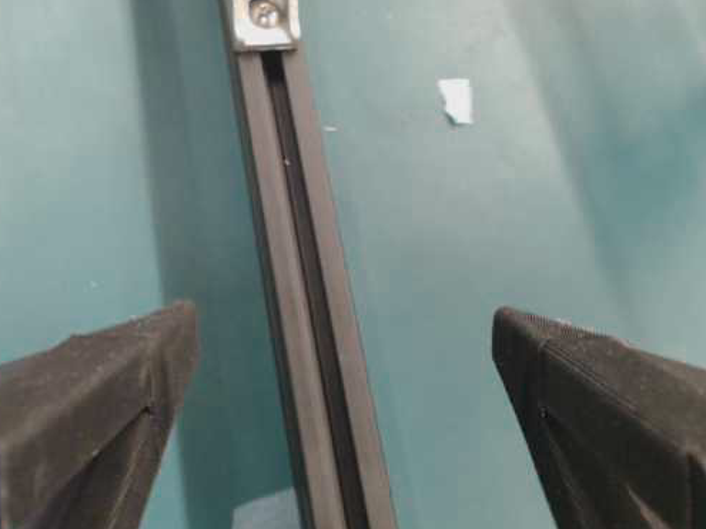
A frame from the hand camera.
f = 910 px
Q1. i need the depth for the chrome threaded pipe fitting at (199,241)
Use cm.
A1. No chrome threaded pipe fitting in this image

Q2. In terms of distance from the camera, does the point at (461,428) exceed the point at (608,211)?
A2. Nope

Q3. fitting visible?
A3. Yep

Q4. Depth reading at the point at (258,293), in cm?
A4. 26.7

